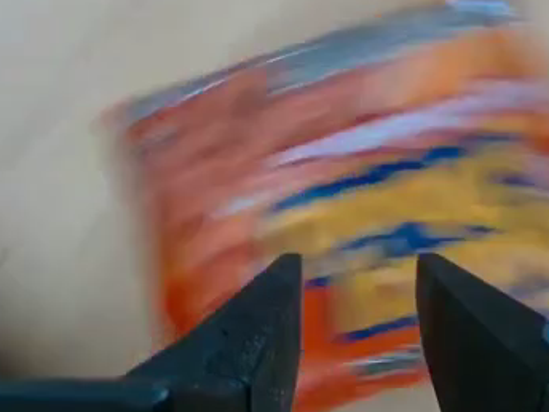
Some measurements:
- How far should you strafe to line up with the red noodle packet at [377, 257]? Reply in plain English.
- Looks like 0.8 centimeters to the right.
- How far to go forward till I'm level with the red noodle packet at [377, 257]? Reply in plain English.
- About 2.6 centimeters.
